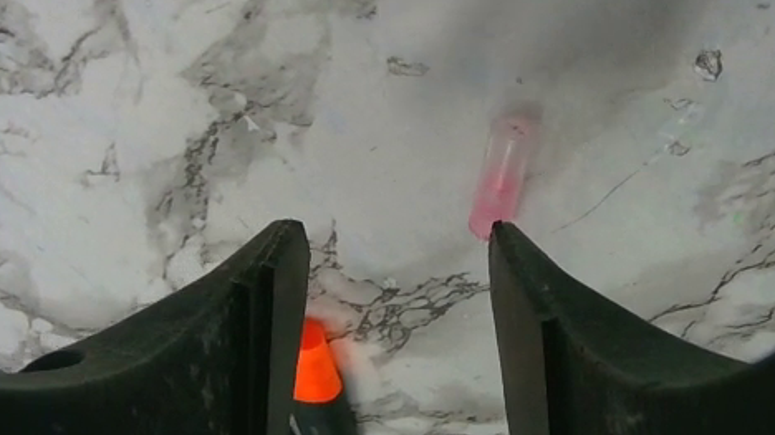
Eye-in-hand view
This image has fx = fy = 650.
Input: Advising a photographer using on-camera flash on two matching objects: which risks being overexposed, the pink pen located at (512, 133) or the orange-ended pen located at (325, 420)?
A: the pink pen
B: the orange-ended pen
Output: A
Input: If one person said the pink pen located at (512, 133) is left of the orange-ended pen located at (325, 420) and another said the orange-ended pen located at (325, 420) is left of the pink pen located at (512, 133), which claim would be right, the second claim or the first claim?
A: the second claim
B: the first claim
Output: A
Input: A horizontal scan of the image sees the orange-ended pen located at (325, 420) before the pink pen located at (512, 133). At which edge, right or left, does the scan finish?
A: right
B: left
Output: A
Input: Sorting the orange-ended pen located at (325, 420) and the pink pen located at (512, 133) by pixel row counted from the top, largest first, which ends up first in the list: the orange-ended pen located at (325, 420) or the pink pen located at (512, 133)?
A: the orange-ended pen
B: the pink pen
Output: A
